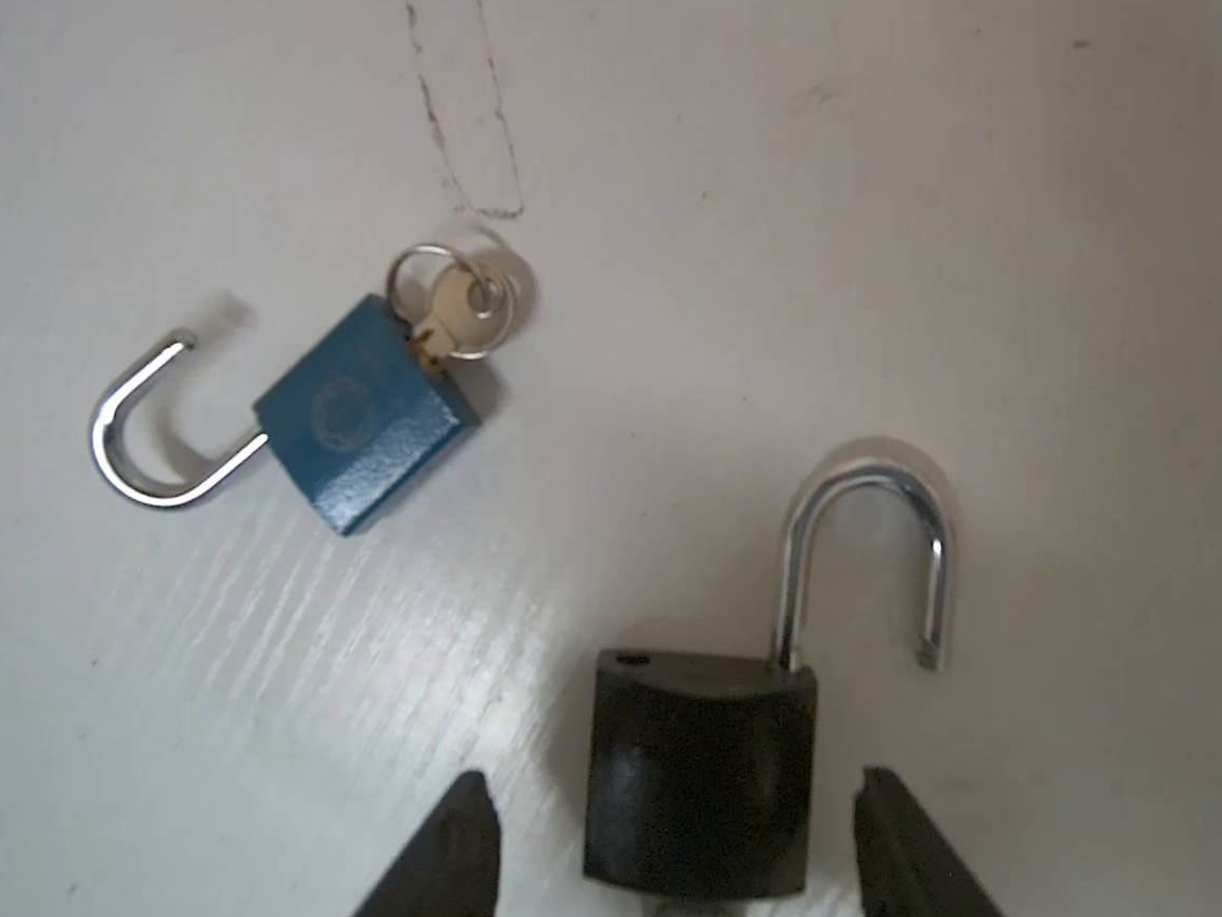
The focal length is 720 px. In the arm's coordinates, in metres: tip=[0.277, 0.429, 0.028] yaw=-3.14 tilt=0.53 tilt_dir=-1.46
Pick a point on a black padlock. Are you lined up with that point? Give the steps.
Black padlock: at (701, 767)
Going straight down, the gripper lands at: (672, 790)
Error right in the picture ~ 0.004 m
Error up in the picture ~ 0.003 m
Picture right, in the arm's axes = (cos(yaw), sin(yaw)) = (cos(-3.14), sin(-3.14)) = (-1.000, -0.002)
Picture up, in the arm's axes = (-sin(yaw), cos(yaw)) = (0.002, -1.000)
Move = error right * picture right + error up * picture up = 0.004 * (-1.000, -0.002) + 0.003 * (0.002, -1.000) = (-0.004, -0.003) m
Target = tip + move = (0.277, 0.429) + (-0.004, -0.003) = (0.273, 0.426) m
Length of the move = sqrt((-0.004)**2 + (-0.003)**2) = 0.005 m
Lined up (within 0.02 m)? 0.005 < 0.02, so yes
